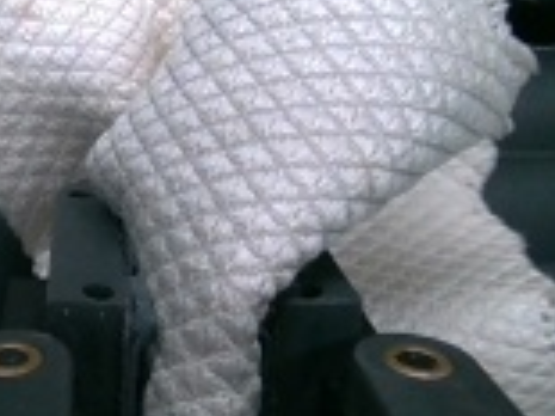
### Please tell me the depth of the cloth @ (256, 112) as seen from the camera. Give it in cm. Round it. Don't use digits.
nine centimetres

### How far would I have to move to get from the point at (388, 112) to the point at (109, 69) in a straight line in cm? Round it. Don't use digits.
four centimetres

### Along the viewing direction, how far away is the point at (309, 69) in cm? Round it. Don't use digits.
nine centimetres

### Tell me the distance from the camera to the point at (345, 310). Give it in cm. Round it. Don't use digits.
eight centimetres

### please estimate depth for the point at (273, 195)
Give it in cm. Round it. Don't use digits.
nine centimetres

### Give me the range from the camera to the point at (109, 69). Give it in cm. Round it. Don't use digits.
ten centimetres

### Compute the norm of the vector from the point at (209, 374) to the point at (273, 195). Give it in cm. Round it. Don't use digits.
two centimetres

